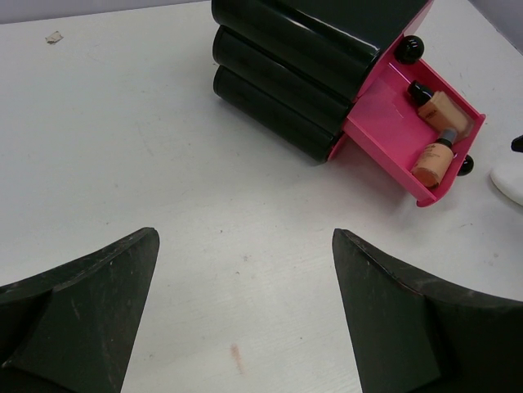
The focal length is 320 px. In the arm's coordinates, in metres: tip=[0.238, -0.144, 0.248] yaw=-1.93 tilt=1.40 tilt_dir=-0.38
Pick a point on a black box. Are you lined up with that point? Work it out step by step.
Black box: at (310, 49)
Spot straight below the gripper: (225, 319)
Error right in the image ≈ 0.068 m
Error up in the image ≈ 0.233 m
Image right, in the arm's axes = (cos(yaw), sin(yaw)) = (cos(-1.93), sin(-1.93)) = (-0.352, -0.936)
Image up, in the arm's axes = (-sin(yaw), cos(yaw)) = (0.936, -0.352)
Move = error right × image right + error up × image up = 0.068 × (-0.352, -0.936) + 0.233 × (0.936, -0.352) = (0.194, -0.146) m
Goal = tip + move = (0.238, -0.144) + (0.194, -0.146) = (0.432, -0.290) m
Length of the move = √(0.194² + (-0.146)²) = 0.243 m
Lined up (within 0.02 m)? 0.243 ≥ 0.02, so no
